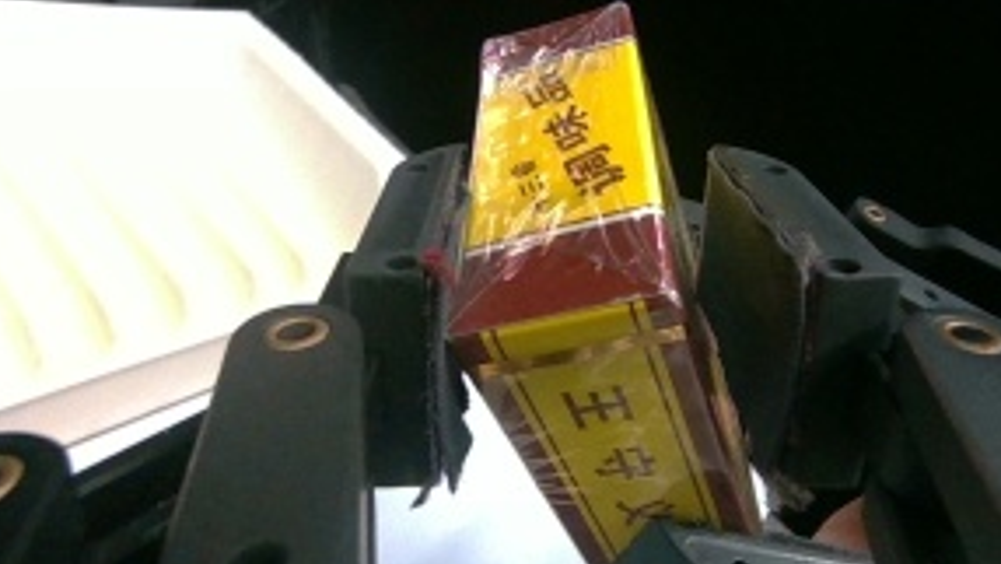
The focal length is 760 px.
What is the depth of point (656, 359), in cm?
7.8
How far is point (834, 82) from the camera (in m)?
1.044
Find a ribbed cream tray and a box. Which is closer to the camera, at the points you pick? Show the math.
Ribbed cream tray: pixel (82, 176), depth ~ 27.4 cm
Box: pixel (582, 341), depth ~ 7.7 cm
Compare the depths: 7.7 < 27.4
Answer: box
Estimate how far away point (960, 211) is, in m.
0.984
